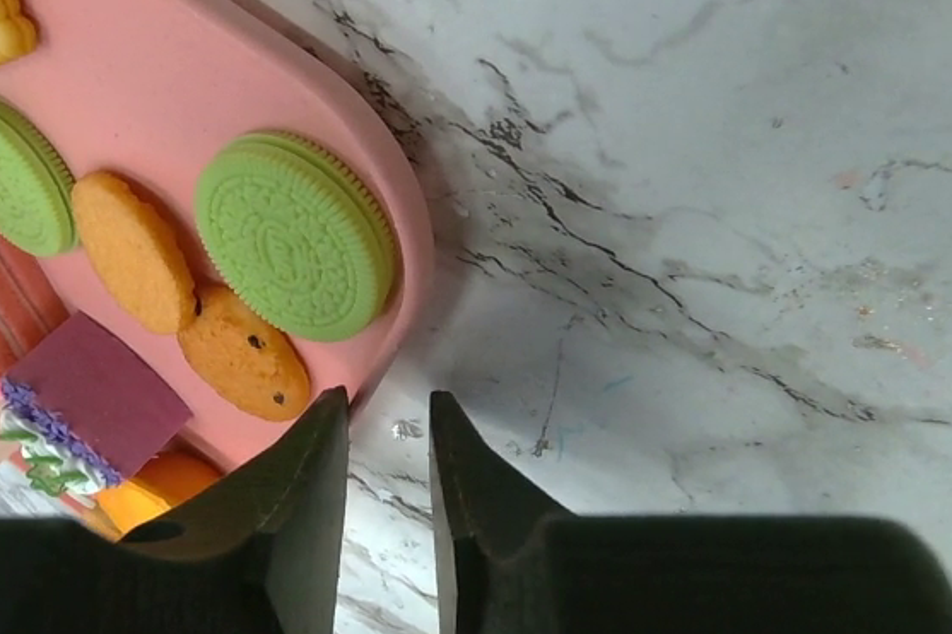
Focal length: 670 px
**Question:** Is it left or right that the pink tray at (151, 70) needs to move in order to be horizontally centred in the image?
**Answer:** right

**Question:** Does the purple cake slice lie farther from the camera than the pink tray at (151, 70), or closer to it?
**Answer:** farther

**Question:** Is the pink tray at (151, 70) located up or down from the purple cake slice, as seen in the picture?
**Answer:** up

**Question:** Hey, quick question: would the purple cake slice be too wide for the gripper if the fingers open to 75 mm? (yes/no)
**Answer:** no

